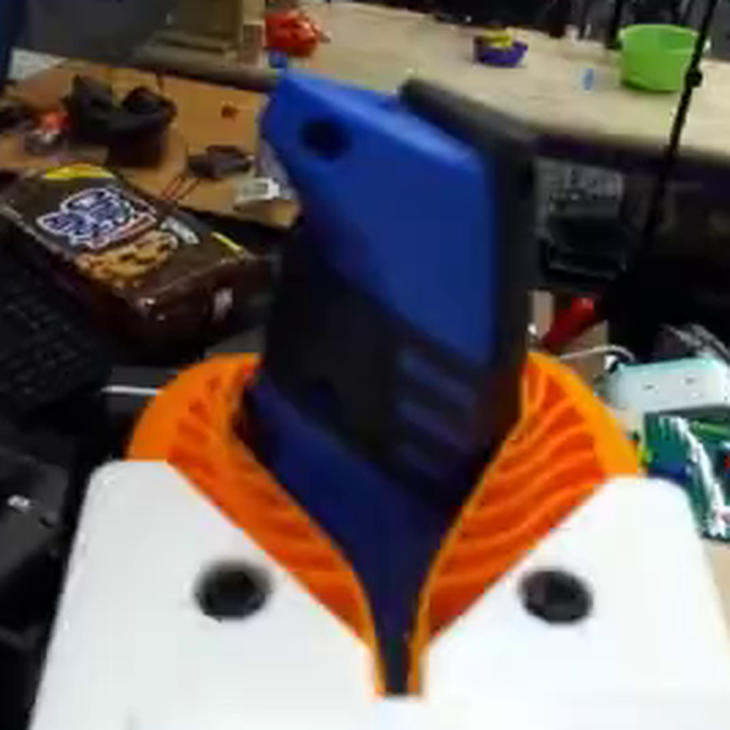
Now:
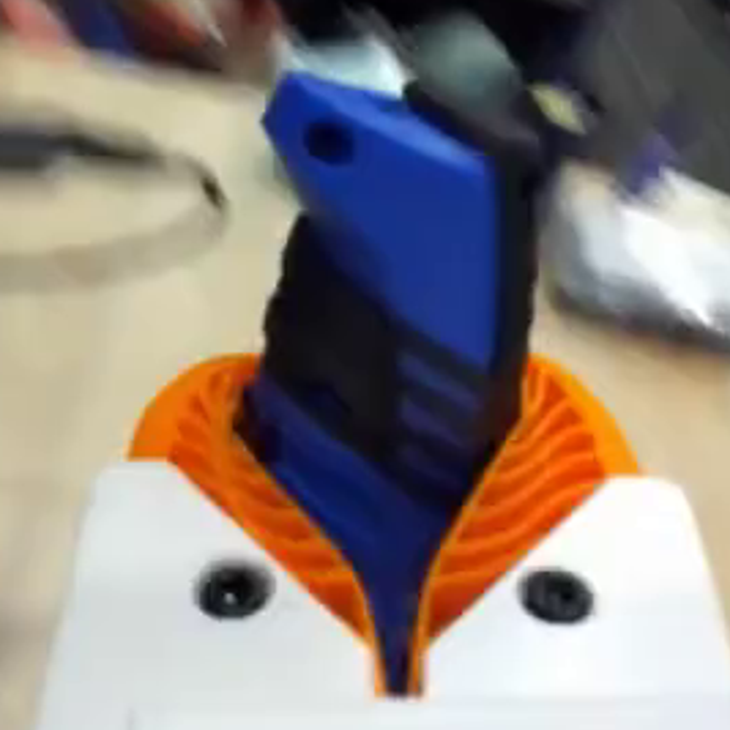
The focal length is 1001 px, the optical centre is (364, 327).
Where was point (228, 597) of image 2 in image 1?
on the gripper
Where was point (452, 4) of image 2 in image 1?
out of view
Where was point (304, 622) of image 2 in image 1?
on the gripper
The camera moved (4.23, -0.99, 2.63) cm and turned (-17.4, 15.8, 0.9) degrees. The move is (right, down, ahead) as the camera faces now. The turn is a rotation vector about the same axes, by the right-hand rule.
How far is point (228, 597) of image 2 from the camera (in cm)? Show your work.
In image 1: it moves with the camera, so can't triangulate
Estimated depth ≈ 12.5 cm
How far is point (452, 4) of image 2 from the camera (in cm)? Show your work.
In image 1: out of view, so can't triangulate
Estimated depth ≈ 232.9 cm
